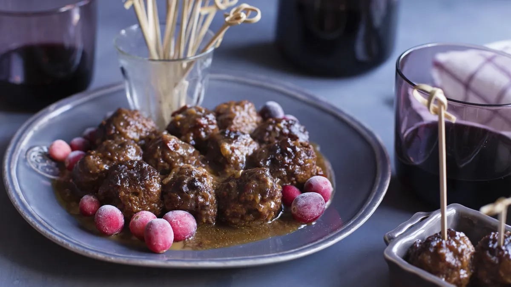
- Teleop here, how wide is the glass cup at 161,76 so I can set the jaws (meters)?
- approx. 0.060 metres
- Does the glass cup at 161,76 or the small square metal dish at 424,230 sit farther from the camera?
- the glass cup
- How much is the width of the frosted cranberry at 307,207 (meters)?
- approx. 0.016 metres
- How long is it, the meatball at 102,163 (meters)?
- approx. 0.041 metres
